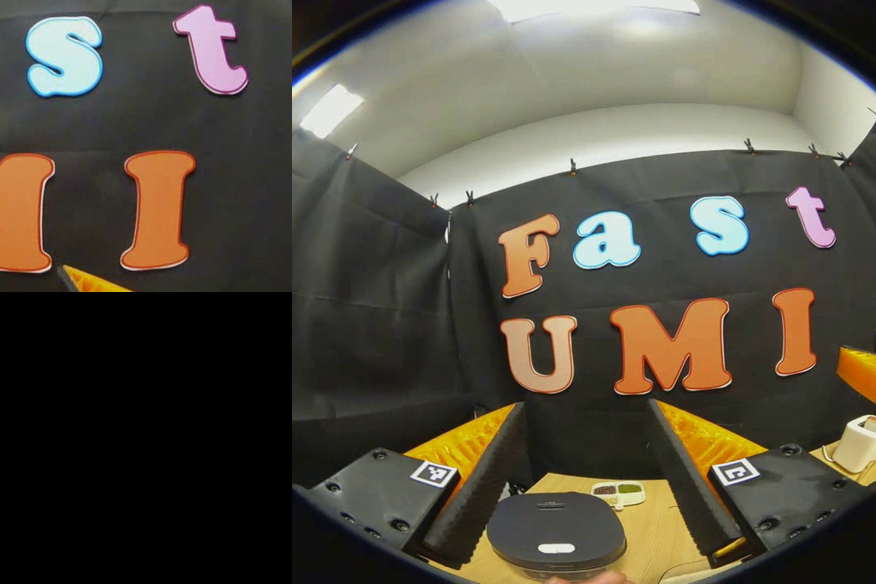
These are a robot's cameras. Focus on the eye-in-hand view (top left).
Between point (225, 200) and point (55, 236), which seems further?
point (225, 200)

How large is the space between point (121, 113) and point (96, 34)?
23.9cm

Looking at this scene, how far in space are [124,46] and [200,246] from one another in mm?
576

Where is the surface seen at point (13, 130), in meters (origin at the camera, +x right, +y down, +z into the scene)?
(-0.298, -0.040, 0.689)

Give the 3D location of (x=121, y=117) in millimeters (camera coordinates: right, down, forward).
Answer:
(-58, -75, 759)

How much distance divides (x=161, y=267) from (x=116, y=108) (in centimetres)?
43.1

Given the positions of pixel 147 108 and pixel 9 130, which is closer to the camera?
pixel 9 130

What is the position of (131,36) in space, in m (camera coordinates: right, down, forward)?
(-0.019, -0.309, 0.807)

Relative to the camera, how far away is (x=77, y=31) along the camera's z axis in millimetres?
770

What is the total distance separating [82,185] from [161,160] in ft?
0.634

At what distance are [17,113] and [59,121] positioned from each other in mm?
100

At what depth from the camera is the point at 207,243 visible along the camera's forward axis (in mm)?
757

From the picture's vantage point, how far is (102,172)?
0.726 meters

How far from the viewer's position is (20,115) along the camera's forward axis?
0.700 meters

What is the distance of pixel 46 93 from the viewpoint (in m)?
0.723

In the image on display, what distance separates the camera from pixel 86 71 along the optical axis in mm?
757

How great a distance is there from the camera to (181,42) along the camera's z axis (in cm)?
83.6

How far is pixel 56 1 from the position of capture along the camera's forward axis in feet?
2.562

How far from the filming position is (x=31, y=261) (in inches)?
25.65

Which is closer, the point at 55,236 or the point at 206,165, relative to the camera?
the point at 55,236

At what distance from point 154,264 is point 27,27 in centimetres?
72.4
